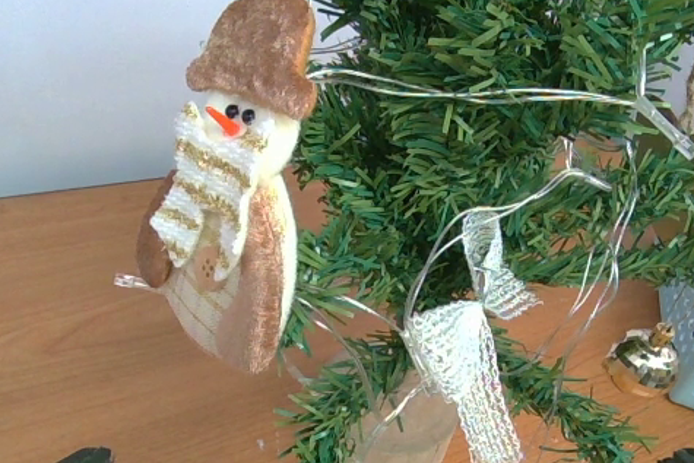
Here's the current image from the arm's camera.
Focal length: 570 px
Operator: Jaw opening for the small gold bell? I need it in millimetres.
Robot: 37 mm, roughly.
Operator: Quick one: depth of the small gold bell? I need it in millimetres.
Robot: Depth: 302 mm.
